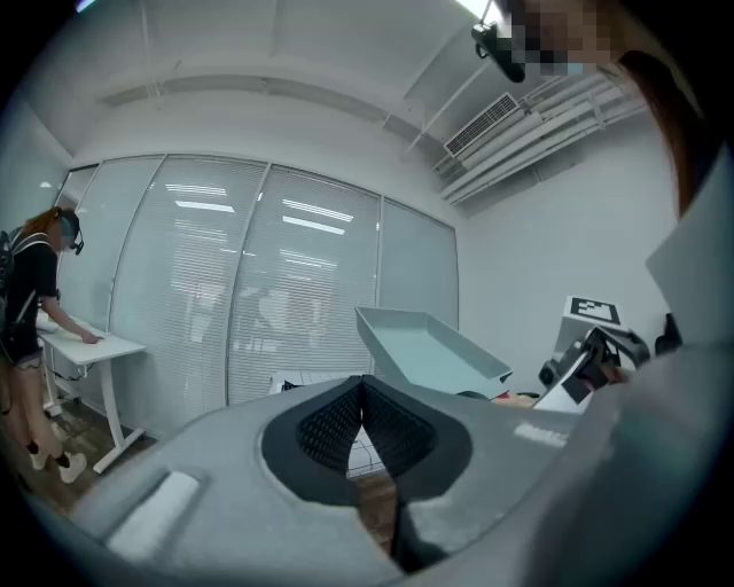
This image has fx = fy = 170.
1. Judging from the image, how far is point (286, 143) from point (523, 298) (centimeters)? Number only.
261.8
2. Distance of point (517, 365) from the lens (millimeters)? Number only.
1184
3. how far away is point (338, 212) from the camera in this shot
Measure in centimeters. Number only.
136.5
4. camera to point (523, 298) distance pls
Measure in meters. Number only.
1.267
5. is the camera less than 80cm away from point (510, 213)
no
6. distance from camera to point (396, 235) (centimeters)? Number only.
155.5
